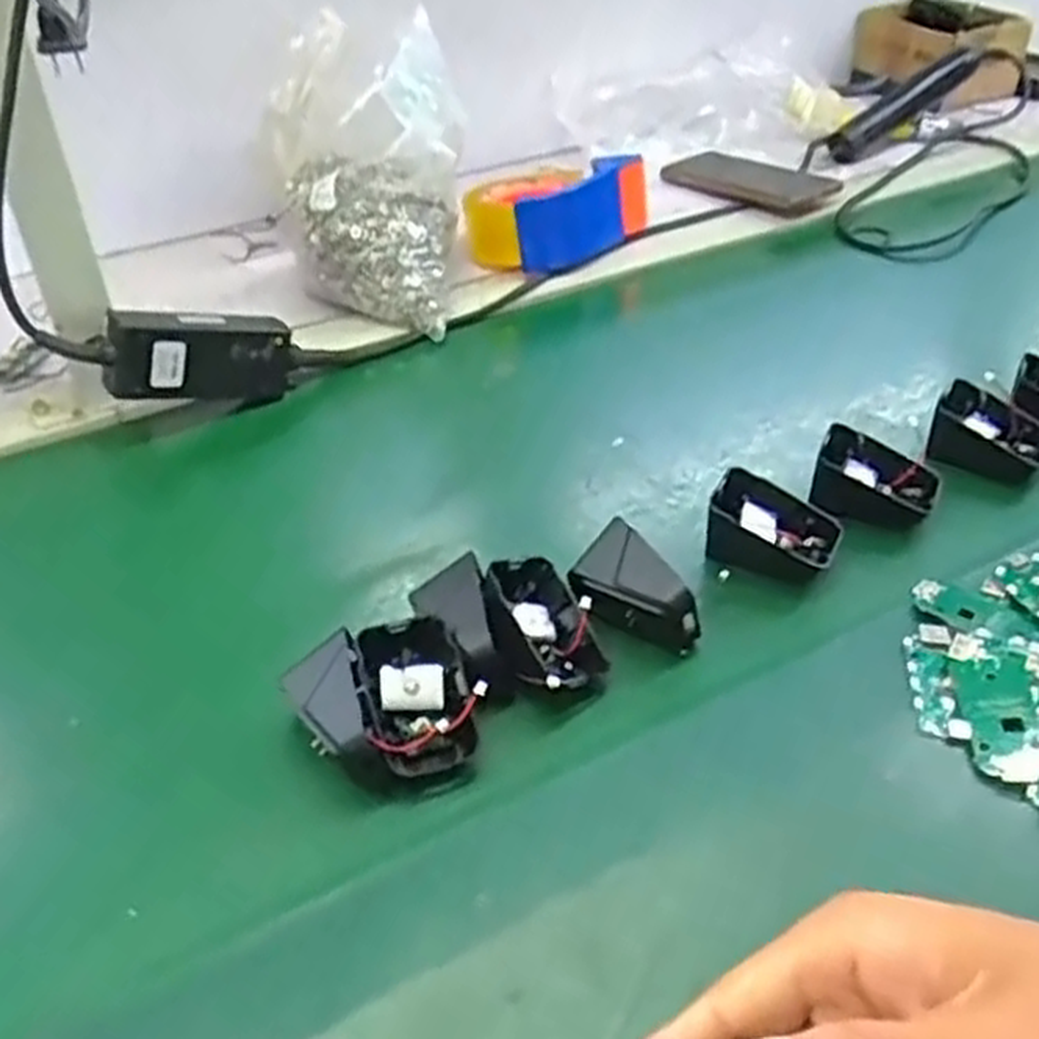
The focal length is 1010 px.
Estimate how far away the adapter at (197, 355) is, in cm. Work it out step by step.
Edge pixels: (111, 354), (291, 361)
Actual span ≈ 11.7 cm
Span in the image = sqrt((291 - 111)^2 + (361 - 354)^2) = 180 px
Distance = focal length * actual span / span in the image = 1010 * 11.7 / 180 = 65.7 cm
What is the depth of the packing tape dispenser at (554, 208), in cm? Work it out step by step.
Edge pixels: (467, 235), (647, 203)
Actual span ≈ 15.5 cm
Span in the image = sqrt((647 - 467)^2 + (235 - 203)^2) = 183 px
Distance = focal length * actual span / span in the image = 1010 * 15.5 / 183 = 85.5 cm
